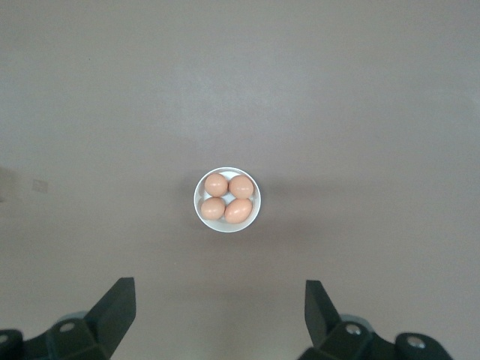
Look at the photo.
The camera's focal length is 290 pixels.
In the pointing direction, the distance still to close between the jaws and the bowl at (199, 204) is thirty-seven centimetres.
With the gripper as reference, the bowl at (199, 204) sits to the left.
